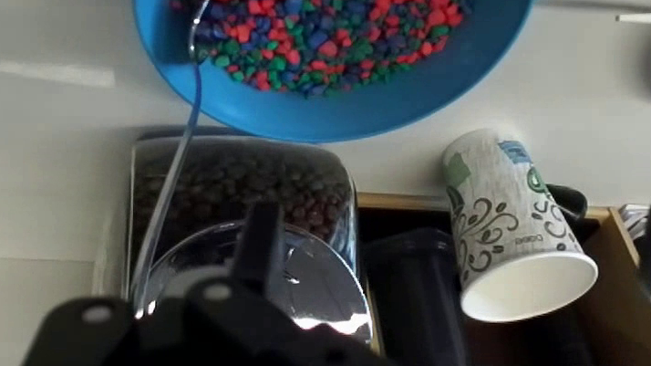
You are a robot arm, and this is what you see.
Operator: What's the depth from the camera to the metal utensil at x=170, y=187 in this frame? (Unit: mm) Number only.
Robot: 356
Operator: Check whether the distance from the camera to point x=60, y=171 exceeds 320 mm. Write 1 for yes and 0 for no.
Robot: 1
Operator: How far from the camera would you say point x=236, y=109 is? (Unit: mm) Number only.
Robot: 336
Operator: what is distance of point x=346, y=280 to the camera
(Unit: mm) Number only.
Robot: 353
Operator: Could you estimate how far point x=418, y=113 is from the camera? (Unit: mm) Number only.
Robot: 351
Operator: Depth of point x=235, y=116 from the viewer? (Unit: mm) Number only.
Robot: 336
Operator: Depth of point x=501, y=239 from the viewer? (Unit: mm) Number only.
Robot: 414
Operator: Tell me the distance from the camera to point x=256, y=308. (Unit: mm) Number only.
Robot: 112
